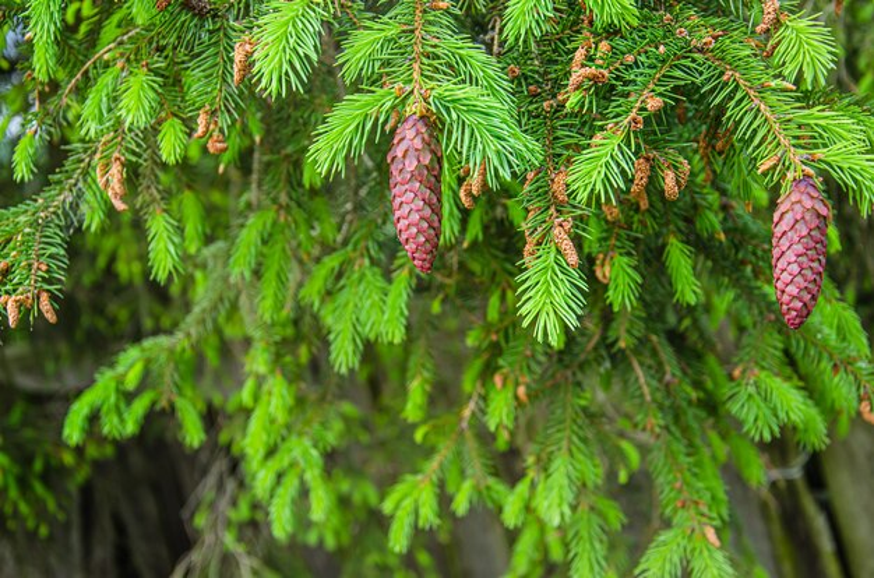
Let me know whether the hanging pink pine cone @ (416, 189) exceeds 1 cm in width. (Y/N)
Y
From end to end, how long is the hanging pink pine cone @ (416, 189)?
approximately 7 cm
